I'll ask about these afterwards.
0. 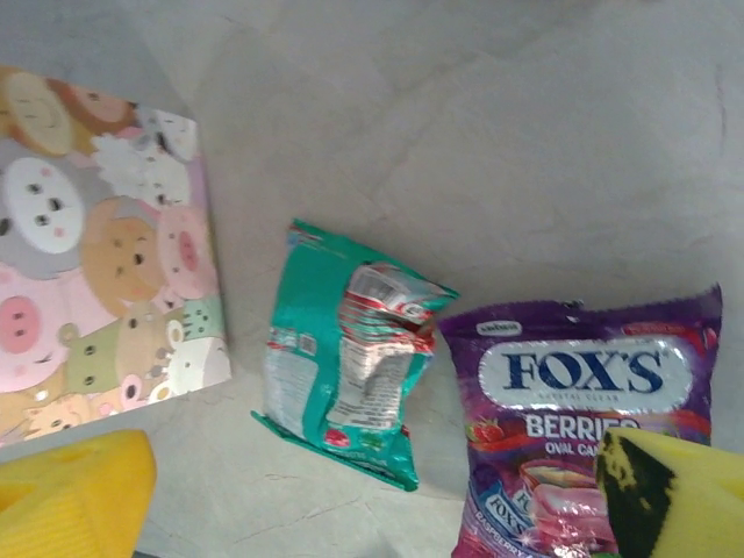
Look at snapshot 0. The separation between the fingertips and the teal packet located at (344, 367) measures 181 mm.
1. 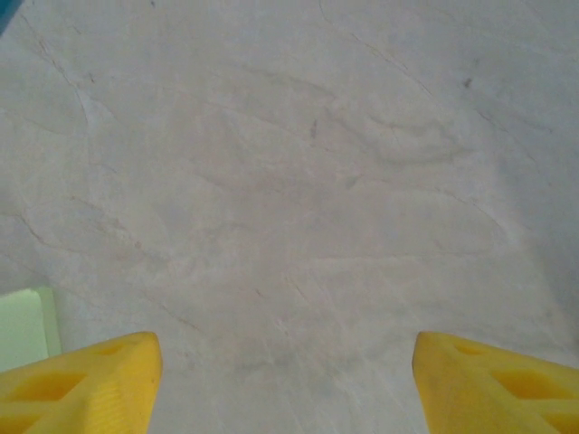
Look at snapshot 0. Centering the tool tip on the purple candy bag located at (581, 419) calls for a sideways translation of 107 mm to the right.
